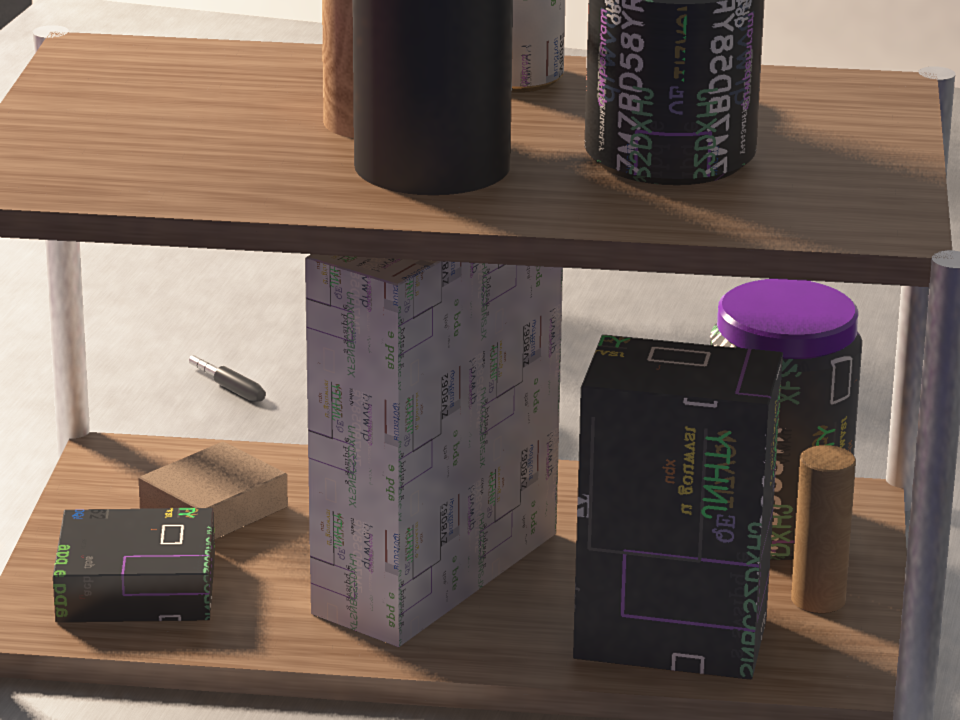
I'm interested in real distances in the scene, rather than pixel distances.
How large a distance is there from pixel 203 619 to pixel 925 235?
447 mm

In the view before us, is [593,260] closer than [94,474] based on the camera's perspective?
Yes

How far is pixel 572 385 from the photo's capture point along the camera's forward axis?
189.7cm

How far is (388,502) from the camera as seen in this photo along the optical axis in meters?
1.544

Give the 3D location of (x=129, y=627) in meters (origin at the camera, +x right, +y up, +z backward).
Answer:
(-0.188, -0.144, -1.595)

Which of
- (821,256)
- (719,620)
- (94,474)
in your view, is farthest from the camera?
(94,474)

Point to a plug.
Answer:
[231,380]

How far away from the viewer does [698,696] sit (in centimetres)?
153.9

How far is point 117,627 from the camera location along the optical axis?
1595 mm

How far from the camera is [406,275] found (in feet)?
4.906

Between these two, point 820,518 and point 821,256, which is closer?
point 821,256

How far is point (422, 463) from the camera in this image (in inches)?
61.00

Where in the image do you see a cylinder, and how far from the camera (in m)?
(823, 528), 1.592 m

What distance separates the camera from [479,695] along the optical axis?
155.0 cm

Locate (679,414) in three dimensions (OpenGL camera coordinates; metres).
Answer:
(0.100, -0.027, -1.495)

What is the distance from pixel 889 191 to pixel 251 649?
414 mm

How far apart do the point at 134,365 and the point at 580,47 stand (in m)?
0.675

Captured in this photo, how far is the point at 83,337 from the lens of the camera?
69.66 inches

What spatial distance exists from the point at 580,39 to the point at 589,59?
968 mm
